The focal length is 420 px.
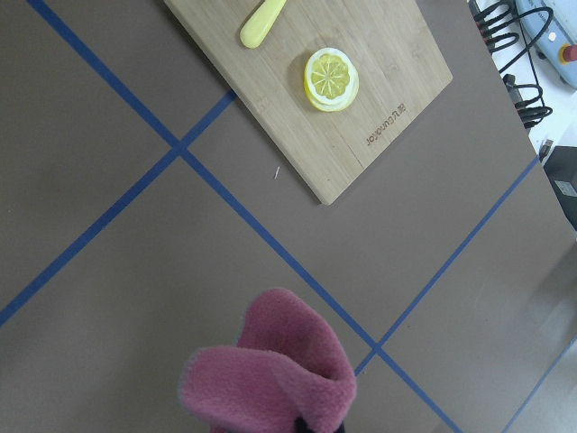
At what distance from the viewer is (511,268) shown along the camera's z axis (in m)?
0.69

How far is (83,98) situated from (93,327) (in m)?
0.22

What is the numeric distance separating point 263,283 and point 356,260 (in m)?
0.13

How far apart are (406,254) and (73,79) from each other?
0.45 meters

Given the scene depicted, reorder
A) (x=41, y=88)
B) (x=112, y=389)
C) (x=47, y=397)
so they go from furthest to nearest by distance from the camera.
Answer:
1. (x=112, y=389)
2. (x=47, y=397)
3. (x=41, y=88)

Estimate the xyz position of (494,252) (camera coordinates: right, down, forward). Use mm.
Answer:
(326, 53, 666)

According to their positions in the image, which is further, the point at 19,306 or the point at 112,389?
the point at 112,389

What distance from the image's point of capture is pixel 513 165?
644 mm

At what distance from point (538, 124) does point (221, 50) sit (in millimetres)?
663

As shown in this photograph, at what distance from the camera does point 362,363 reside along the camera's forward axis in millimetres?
594

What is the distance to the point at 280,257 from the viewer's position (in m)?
0.50

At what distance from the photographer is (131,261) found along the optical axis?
425mm

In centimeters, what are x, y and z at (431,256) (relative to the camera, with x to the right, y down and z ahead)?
(20.6, 5.5, 60.8)

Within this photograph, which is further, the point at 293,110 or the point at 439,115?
the point at 439,115

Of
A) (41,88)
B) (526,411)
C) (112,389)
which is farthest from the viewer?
(526,411)

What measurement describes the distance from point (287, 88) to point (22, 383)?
395mm

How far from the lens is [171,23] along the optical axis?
397 mm

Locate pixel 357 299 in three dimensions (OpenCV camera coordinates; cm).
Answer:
(9.2, 10.9, 56.5)

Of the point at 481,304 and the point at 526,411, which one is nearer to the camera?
the point at 481,304

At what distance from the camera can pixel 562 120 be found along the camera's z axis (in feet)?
2.69

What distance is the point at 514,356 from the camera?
2.458 feet

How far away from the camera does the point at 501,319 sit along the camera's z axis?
710 millimetres

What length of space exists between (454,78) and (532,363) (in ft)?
1.83
